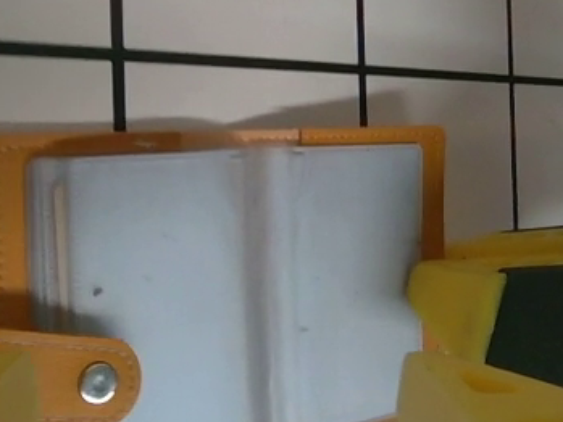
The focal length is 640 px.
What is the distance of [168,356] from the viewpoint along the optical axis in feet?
0.57

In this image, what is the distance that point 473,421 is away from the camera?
75 mm

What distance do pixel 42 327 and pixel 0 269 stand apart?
0.02 m

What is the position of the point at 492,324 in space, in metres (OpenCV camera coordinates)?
(0.062, 0.033, 0.200)

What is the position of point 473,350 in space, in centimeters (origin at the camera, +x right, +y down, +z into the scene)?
(5.7, 4.1, 20.3)

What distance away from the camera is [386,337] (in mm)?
234

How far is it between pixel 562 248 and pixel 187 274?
0.13 meters

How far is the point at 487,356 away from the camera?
7.94 inches

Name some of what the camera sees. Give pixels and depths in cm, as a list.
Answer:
- strap [42,347]: 14.5 cm

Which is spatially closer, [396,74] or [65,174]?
[65,174]

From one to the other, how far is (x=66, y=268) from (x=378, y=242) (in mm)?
112

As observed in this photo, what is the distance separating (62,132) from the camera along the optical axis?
6.33 inches

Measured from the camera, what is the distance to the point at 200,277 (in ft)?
0.59

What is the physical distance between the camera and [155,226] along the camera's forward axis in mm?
169

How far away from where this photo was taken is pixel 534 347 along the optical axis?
0.642 feet

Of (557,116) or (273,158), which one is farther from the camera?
(557,116)

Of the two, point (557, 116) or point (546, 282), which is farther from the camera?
point (557, 116)

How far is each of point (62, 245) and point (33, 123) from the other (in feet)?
0.11
